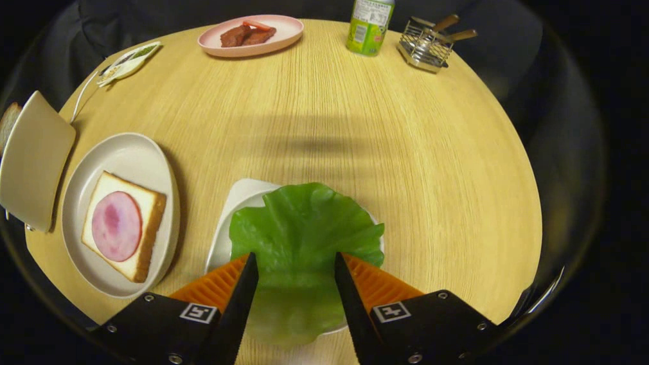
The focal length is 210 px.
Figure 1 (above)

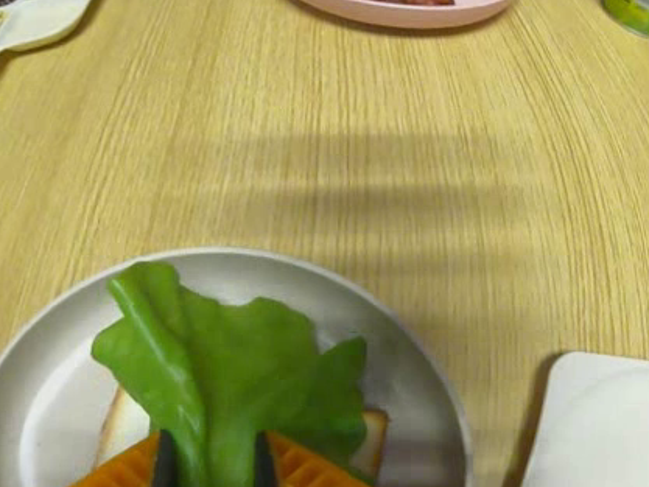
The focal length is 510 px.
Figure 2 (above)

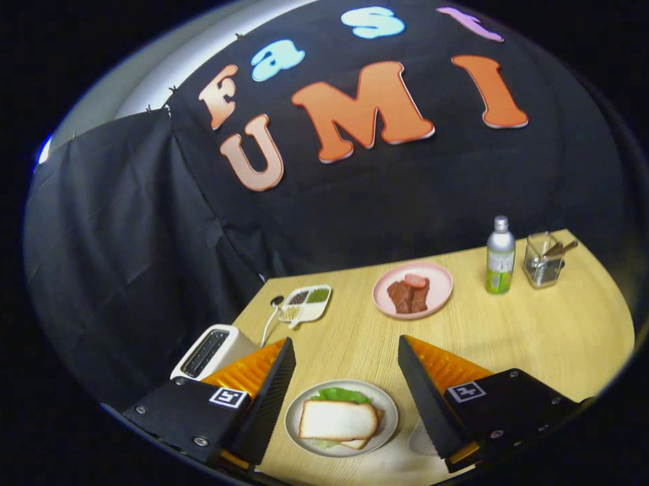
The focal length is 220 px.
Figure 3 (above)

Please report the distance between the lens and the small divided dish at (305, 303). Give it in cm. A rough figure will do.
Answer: 60
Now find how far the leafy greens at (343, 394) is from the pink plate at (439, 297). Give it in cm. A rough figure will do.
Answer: 31
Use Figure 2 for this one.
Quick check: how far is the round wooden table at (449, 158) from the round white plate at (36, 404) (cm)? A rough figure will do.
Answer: 23
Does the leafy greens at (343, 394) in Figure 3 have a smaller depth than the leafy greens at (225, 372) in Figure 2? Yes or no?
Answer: no
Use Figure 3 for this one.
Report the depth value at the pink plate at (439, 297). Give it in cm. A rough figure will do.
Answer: 43
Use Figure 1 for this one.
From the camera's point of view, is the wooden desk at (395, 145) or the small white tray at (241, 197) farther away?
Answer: wooden desk
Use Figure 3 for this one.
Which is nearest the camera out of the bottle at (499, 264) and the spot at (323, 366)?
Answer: bottle at (499, 264)
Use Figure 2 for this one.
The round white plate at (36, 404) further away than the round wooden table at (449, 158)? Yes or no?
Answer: no
